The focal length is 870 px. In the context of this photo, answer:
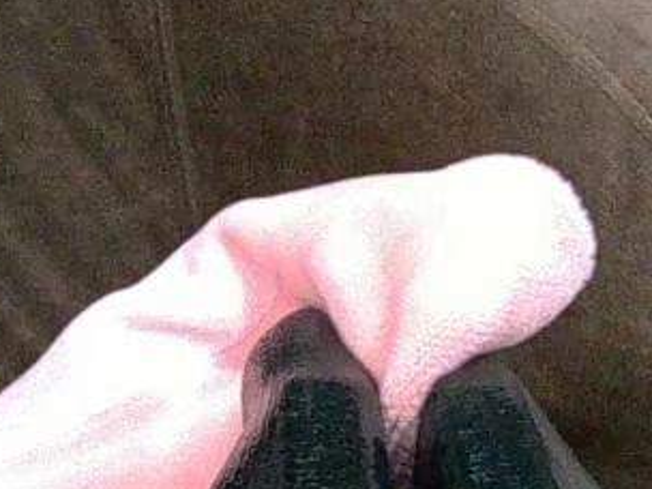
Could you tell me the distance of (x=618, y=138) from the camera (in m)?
0.299

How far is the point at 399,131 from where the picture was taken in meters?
0.345

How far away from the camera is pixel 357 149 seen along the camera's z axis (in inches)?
14.09

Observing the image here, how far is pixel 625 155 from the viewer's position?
0.299m

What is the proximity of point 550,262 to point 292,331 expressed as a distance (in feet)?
0.082

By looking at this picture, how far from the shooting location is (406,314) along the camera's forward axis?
7.9cm

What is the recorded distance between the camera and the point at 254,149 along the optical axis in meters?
0.382

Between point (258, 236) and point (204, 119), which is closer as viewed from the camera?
point (258, 236)

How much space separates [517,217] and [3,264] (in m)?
0.356

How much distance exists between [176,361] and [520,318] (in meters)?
0.058

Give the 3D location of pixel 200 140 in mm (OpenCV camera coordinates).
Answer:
(-56, -46, 388)

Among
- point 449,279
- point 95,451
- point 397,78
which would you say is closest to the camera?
point 449,279

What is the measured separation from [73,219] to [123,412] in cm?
29.7

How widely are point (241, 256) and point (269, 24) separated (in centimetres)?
26.3

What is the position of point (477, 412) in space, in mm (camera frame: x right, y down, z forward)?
(12, 14, 70)

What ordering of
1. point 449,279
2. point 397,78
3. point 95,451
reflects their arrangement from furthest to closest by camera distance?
1. point 397,78
2. point 95,451
3. point 449,279

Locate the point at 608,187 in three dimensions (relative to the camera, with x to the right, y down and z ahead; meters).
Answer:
(0.098, -0.019, 0.303)

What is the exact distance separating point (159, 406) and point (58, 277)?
30.6 cm

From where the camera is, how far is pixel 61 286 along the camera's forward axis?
0.403 meters

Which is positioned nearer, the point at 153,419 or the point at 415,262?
the point at 415,262

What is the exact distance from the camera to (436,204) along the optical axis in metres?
0.089

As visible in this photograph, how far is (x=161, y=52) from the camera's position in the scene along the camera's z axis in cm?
38.4

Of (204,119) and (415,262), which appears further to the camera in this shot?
(204,119)
